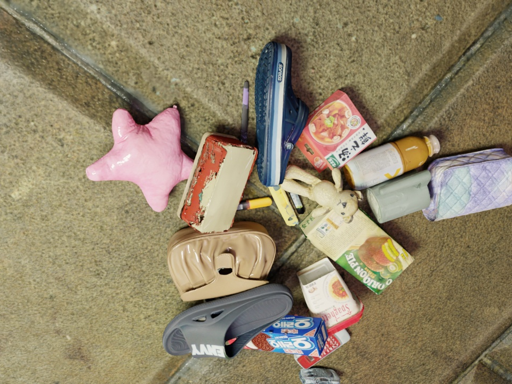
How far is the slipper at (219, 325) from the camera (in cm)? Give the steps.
Edge pixels: (162, 343), (293, 303)
Actual size across the line of sight ≈ 25.8 cm
Size in pixels = √((293 - 162)² + (343 - 303)²) = 137 px
Focal length ≈ 490 px
Depth = focal length · actual size / size in pixels = 490 · 25.8 / 137 = 92.3 cm
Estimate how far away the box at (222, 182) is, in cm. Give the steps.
Edge pixels: (233, 136), (198, 231)
Actual size across the line of sight ≈ 17.8 cm
Size in pixels = √((233 - 198)² + (231 - 136)²) = 101 px
Depth = focal length · actual size / size in pixels = 490 · 17.8 / 101 = 86.4 cm
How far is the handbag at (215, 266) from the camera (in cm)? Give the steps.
Edge pixels: (166, 259), (274, 259)
Actual size across the line of sight ≈ 20.5 cm
Size in pixels = 274 - 166 = 108 px
Depth = focal length · actual size / size in pixels = 490 · 20.5 / 108 = 93.0 cm
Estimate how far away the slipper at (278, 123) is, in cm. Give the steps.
Edge pixels: (279, 42), (279, 185)
Actual size across the line of sight ≈ 24.7 cm
Size in pixels = 185 - 42 = 143 px
Depth = focal length · actual size / size in pixels = 490 · 24.7 / 143 = 84.6 cm
